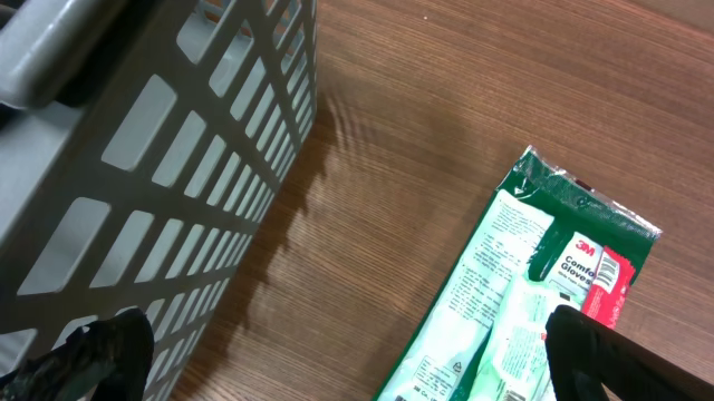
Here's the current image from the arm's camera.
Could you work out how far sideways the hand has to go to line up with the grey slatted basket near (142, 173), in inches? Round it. 3 inches left.
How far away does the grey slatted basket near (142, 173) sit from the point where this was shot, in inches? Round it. 5 inches.
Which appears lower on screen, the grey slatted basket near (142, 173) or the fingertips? The fingertips.
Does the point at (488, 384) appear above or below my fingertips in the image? Below.
